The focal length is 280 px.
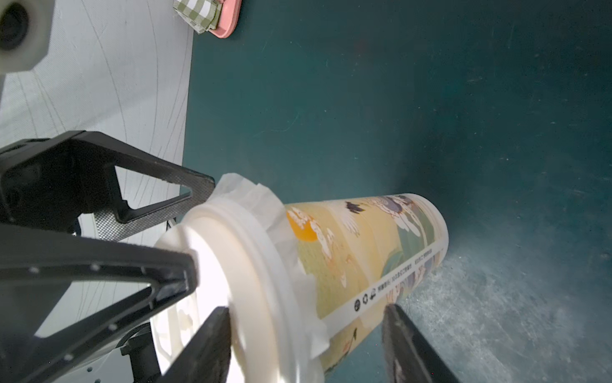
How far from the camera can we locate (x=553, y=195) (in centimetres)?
17.7

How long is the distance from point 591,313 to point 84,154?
297 millimetres

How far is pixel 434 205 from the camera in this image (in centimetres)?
22.6

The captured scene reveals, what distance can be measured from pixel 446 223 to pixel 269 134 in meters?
0.236

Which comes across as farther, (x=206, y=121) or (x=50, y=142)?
(x=206, y=121)

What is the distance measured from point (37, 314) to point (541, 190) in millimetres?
257

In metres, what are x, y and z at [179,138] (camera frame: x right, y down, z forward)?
(-0.294, -0.116, 0.637)

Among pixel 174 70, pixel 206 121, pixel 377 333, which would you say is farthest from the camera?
pixel 174 70

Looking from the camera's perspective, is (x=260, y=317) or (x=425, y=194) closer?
(x=260, y=317)

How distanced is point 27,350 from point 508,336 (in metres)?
0.255

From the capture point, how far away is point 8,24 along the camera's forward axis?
0.094 m

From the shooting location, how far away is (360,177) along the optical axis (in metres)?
0.275

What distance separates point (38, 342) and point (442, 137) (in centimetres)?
24.5

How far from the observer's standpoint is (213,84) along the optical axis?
474mm

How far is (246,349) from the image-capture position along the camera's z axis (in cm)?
9.0

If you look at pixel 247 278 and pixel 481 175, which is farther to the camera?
pixel 481 175

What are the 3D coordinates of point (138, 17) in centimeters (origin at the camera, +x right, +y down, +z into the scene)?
(-30.9, -29.9, 48.3)

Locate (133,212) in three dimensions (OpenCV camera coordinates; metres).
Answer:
(-0.107, 0.011, 0.172)

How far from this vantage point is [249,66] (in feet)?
1.291

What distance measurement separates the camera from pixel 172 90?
0.579 metres

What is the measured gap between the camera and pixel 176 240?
10.7cm

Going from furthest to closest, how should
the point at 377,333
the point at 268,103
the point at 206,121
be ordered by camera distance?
the point at 206,121 → the point at 268,103 → the point at 377,333

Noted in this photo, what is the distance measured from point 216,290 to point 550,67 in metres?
0.219
